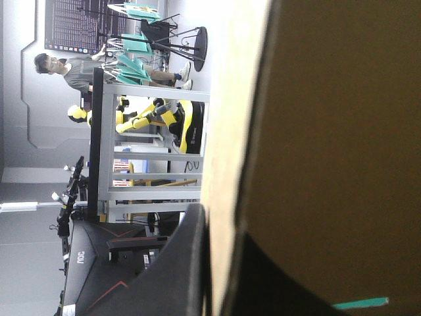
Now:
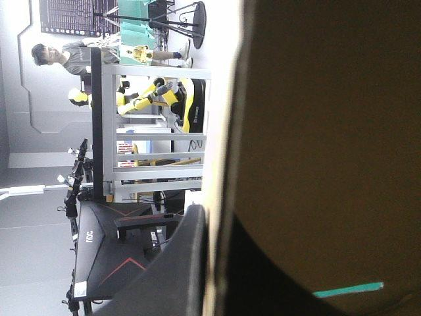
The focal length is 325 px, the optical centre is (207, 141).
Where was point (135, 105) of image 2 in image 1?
[133, 124]
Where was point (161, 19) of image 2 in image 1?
[163, 42]
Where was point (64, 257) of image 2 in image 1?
[53, 277]
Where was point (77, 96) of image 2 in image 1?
[76, 113]
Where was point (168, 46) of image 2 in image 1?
[169, 67]
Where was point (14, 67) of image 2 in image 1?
[15, 81]
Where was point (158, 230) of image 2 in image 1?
[150, 253]
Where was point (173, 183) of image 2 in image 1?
[168, 204]
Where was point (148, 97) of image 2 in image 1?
[147, 116]
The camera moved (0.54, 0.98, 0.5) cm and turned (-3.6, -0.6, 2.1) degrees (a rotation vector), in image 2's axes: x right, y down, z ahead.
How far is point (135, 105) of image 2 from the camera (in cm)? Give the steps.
In image 1: (133, 124)
Lens distortion: small
Corrected for the turn = (133, 124) rotated by (3.6, 0.6, -2.1) degrees = (135, 106)
Parallax in y = 106 - 105 = 1 px, too small to triangulate
Estimated depth: about 380.8 cm
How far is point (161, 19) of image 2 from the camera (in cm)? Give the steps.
In image 1: (163, 42)
Lens distortion: small
Corrected for the turn = (163, 42) rotated by (3.6, 0.6, -2.1) degrees = (162, 21)
Parallax in y = 21 - 19 = 2 px, too small to triangulate
Estimated depth: about 393.5 cm
